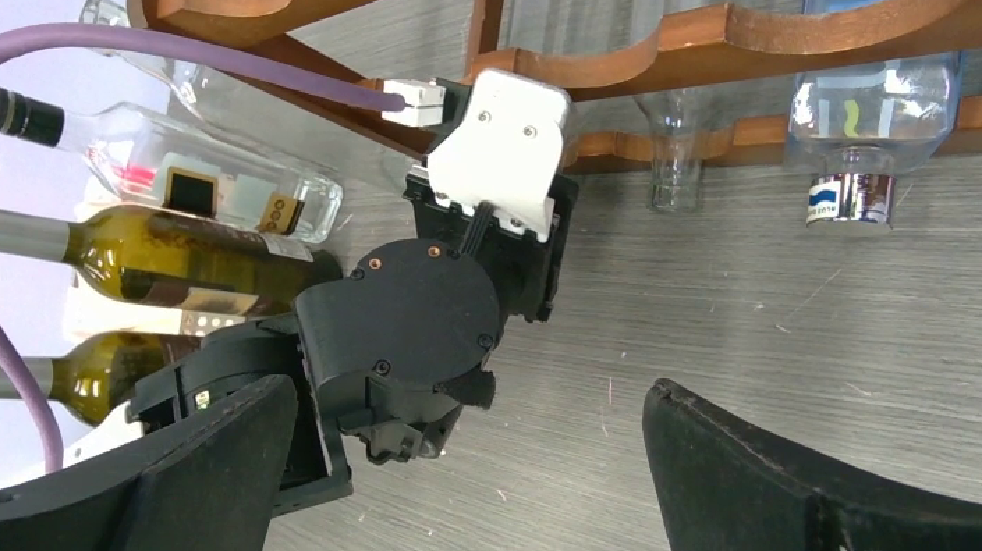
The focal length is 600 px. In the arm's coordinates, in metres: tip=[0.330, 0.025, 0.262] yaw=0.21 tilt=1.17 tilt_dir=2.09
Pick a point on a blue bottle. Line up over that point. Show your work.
Blue bottle: at (871, 123)
Where the gripper would land: (724, 414)
Gap right in the picture ≈ 0.091 m
Gap up in the picture ≈ 0.116 m
Picture right, in the arm's axes = (cos(yaw), sin(yaw)) = (cos(0.21), sin(0.21)) = (0.978, 0.208)
Picture up, in the arm's axes = (-sin(yaw), cos(yaw)) = (-0.208, 0.978)
Move = gap right × picture right + gap up × picture up = 0.091 × (0.978, 0.208) + 0.116 × (-0.208, 0.978) = (0.065, 0.132) m
New position = tip + move = (0.330, 0.025) + (0.065, 0.132) = (0.395, 0.157) m
Distance to move = √(0.065² + 0.132²) = 0.147 m
Lined up already (within 0.02 m)? 0.147 ≥ 0.02, so no
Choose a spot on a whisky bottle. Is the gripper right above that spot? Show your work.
Whisky bottle: at (177, 167)
Where the gripper would land: (724, 414)
Gap right in the picture ≈ -0.349 m
Gap up in the picture ≈ 0.194 m
Picture right, in the arm's axes = (cos(yaw), sin(yaw)) = (cos(0.21), sin(0.21)) = (0.978, 0.208)
Picture up, in the arm's axes = (-sin(yaw), cos(yaw)) = (-0.208, 0.978)
Move = gap right × picture right + gap up × picture up = -0.349 × (0.978, 0.208) + 0.194 × (-0.208, 0.978) = (-0.382, 0.117) m
New position = tip + move = (0.330, 0.025) + (-0.382, 0.117) = (-0.052, 0.142) m
Distance to move = √((-0.382)² + 0.117²) = 0.400 m
Lined up (within 0.02 m)? 0.400 ≥ 0.02, so no
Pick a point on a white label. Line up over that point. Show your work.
White label: at (289, 248)
Where the gripper would land: (724, 414)
Gap right in the picture ≈ -0.339 m
Gap up in the picture ≈ 0.152 m
Picture right, in the arm's axes = (cos(yaw), sin(yaw)) = (cos(0.21), sin(0.21)) = (0.978, 0.208)
Picture up, in the arm's axes = (-sin(yaw), cos(yaw)) = (-0.208, 0.978)
Move = gap right × picture right + gap up × picture up = -0.339 × (0.978, 0.208) + 0.152 × (-0.208, 0.978) = (-0.363, 0.078) m
New position = tip + move = (0.330, 0.025) + (-0.363, 0.078) = (-0.033, 0.103) m
Distance to move = √((-0.363)² + 0.078²) = 0.371 m
Lined up already (within 0.02 m)? 0.371 ≥ 0.02, so no
